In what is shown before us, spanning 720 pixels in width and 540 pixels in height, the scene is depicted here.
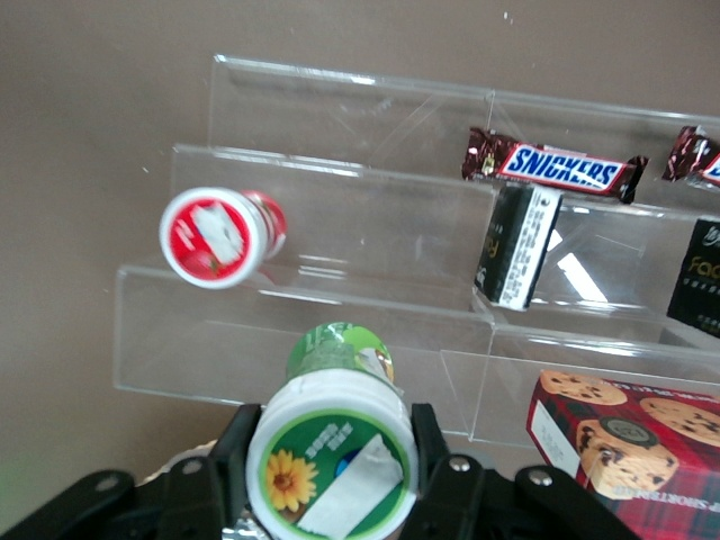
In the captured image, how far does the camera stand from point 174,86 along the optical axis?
15.13 inches

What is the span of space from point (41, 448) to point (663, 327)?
593 mm

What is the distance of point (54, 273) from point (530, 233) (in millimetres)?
431

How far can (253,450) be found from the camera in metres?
0.128

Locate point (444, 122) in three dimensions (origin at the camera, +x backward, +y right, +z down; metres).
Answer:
(-0.382, 0.070, -0.131)

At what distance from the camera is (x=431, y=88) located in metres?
0.378

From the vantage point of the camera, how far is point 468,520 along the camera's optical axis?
7.9cm

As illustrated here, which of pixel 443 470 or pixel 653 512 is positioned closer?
pixel 443 470

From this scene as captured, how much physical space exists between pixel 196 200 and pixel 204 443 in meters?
0.312

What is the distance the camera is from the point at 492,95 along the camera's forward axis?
1.237ft

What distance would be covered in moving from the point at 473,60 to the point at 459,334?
249 mm

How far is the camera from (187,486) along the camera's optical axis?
98 mm

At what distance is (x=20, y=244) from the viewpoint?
41.3cm

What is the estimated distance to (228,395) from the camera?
0.877 feet

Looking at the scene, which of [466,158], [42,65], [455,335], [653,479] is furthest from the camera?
[42,65]

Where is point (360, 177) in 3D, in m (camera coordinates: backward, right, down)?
(-0.392, -0.004, -0.085)

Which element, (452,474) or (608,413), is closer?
(452,474)

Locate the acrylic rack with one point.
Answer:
(338, 226)
